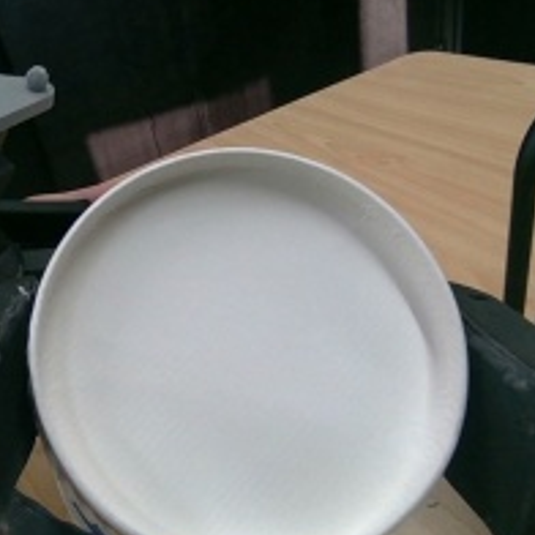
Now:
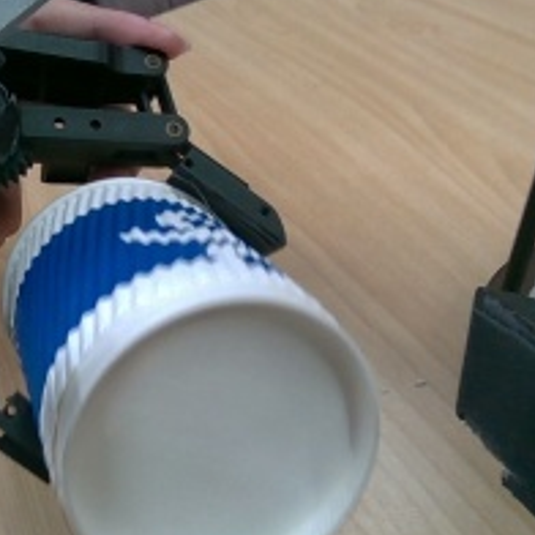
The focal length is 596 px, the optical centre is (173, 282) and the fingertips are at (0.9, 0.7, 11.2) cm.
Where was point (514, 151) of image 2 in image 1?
[489, 265]
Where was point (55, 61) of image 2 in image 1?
[52, 219]
